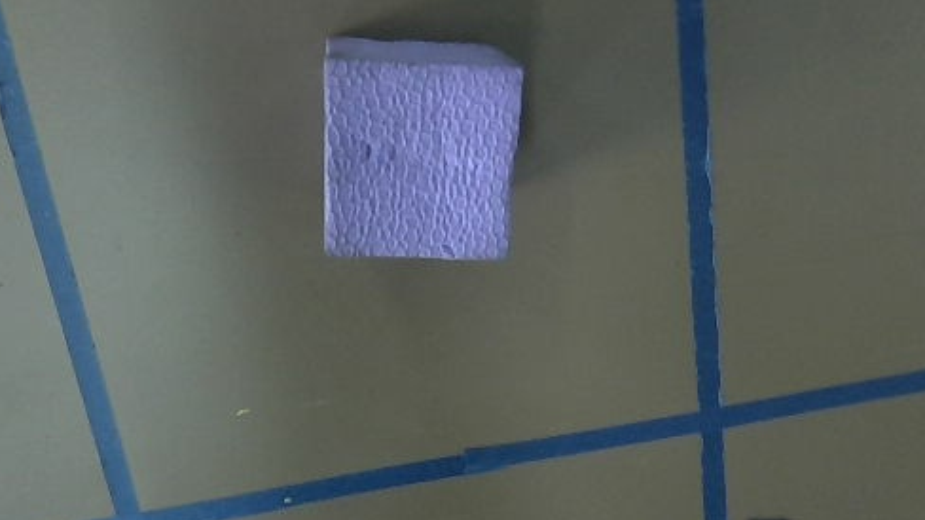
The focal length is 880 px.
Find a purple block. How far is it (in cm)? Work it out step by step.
Pixel: (421, 112)
Endpoints: (326, 146), (513, 152)
Apparent size = sqrt((513 - 326)^2 + (152 - 146)^2) = 187 px
Physical size ≈ 5.5 cm
Depth = focal length * physical size / apparent size = 880 * 5.5 / 187 = 25.9 cm
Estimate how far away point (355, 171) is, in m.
0.257
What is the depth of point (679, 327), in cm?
34.6
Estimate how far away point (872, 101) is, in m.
0.324
